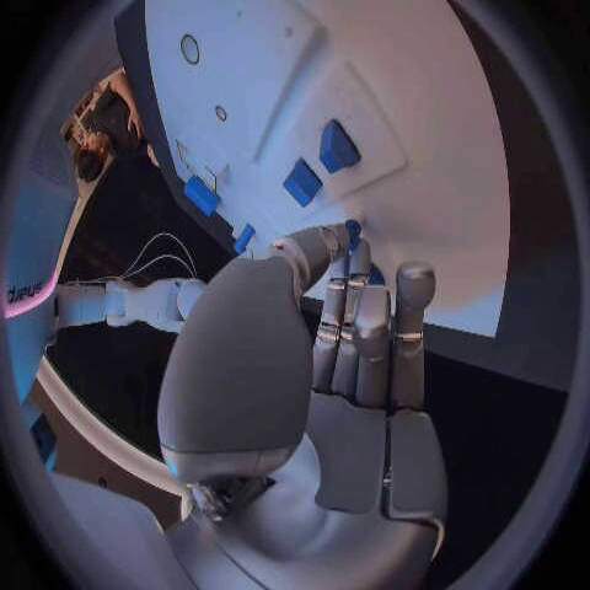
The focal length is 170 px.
Q: Would you say the point at (x=167, y=299) lies more than 60 cm from where the camera is?
A: No
Q: How far back from the lens is the point at (x=321, y=220)? I need it in centimeters. Digits only.
A: 14.9
Q: Is it the point at (x=354, y=121) or the point at (x=305, y=194) that's closer to the camera?
A: point at (x=354, y=121)
